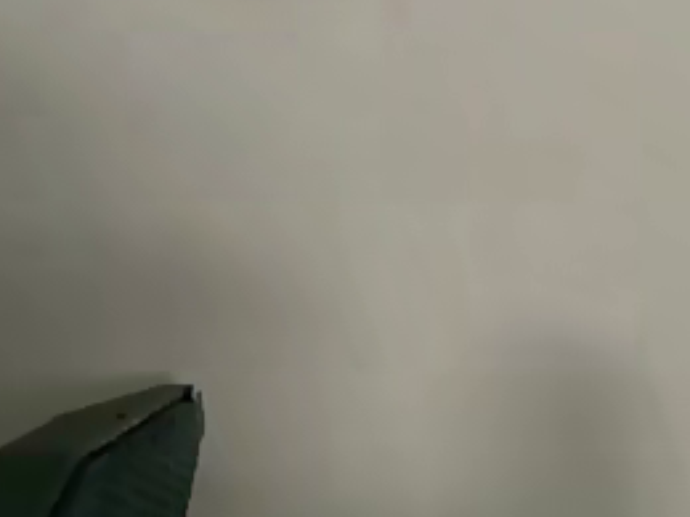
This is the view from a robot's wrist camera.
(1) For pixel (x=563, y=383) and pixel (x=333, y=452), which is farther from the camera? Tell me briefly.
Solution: Probably pixel (x=563, y=383).
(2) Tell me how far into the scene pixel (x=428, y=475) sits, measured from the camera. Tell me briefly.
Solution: 117 millimetres, roughly.
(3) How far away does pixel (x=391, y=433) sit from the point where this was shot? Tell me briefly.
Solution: I'd say 117 millimetres.
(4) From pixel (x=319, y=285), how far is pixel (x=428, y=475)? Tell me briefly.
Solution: Estimated: 25 millimetres.
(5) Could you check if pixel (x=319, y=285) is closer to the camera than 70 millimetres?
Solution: No
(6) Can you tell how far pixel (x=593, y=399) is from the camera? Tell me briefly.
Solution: Close to 135 millimetres.
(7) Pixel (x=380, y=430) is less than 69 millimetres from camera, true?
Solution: No
